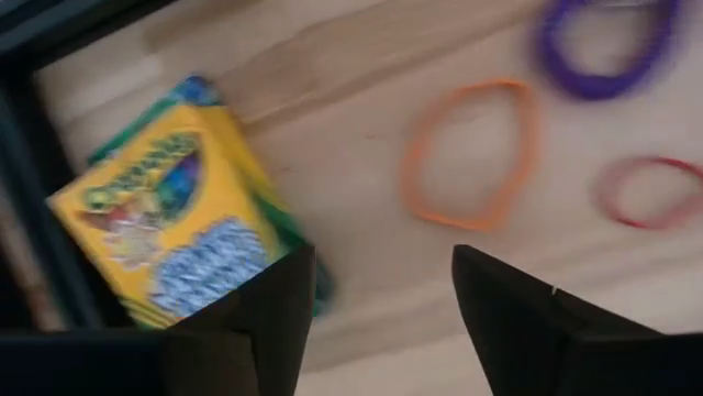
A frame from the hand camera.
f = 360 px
Q1. Estimate the distance from the camera to pixel (189, 226). A rough figure will do. Answer in a sentence.
A1. It's roughly 14 cm from the lens.

Q2. Checking: how far is pixel (594, 257) from my camera right now? A rough figure will do. Tell me briefly.
A2. Somewhere near 15 cm.

Q3. How far away does pixel (494, 311) sit from the point where this was shot? A rough figure will do. Tell me briefly.
A3. Approximately 8 cm.

Q4. Depth to pixel (201, 268), please. A rough figure will do. Answer in a sentence.
A4. It's about 14 cm away.

Q5. camera distance: pixel (473, 296) less than pixel (263, 201)?
A5. yes

Q6. I want to know how far pixel (263, 201) is from pixel (189, 226). A rough figure will do. Tell me briefly.
A6. 3 cm

Q7. So how far away from us is pixel (634, 84) in this picture? A rough figure will do. Answer in a sentence.
A7. The depth is 13 cm.

